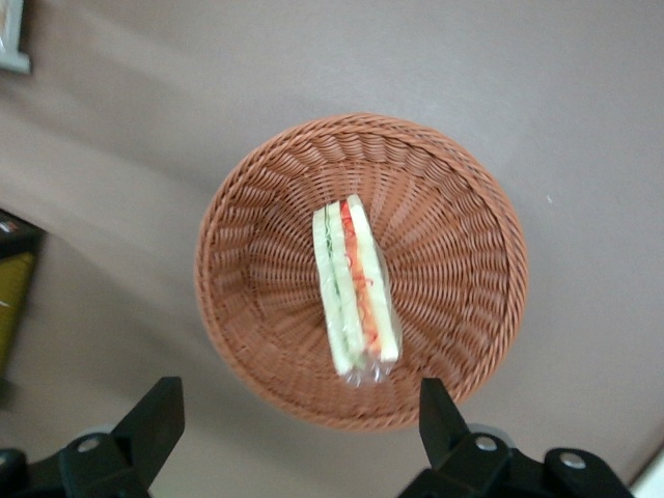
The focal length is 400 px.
> From the surface at [343, 375], how far is the surface at [116, 370], in centimeters? No need to be exact. Spell it out.
thirty-two centimetres
> Any idea how far the surface at [214, 310] is from the surface at [223, 448], in centimeters? No need to be exact. Spell it out.
twenty-one centimetres
> In this photo, does the surface at [276, 311] lie less than 60 centimetres from the point the shot was taken from? Reply YES or NO.
YES
> Is the distance from the camera to the surface at [343, 375] smaller than the distance from the camera to the surface at [116, 370]? Reply YES or NO.
YES
